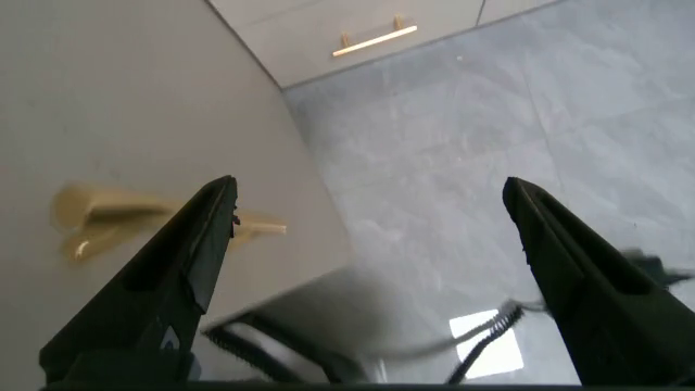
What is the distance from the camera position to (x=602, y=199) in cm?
69.9

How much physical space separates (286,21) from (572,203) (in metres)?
0.638

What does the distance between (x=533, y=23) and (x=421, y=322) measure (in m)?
0.687

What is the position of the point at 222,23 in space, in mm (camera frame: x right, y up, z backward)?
(-182, 255, -531)

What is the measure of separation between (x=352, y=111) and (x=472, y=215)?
353 millimetres

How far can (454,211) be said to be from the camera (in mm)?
754

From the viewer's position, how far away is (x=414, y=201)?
773 mm

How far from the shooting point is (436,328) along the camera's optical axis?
0.736m

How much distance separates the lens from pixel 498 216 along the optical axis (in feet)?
2.413

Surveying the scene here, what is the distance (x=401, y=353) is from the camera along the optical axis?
0.745 m

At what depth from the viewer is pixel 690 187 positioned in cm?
67.2

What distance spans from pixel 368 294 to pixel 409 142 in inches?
13.56

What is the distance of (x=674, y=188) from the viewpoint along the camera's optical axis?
26.63 inches

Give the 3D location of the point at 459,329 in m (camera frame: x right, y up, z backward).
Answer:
(0.236, -0.278, -0.727)

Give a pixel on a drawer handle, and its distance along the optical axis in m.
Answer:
(374,39), 0.638 m
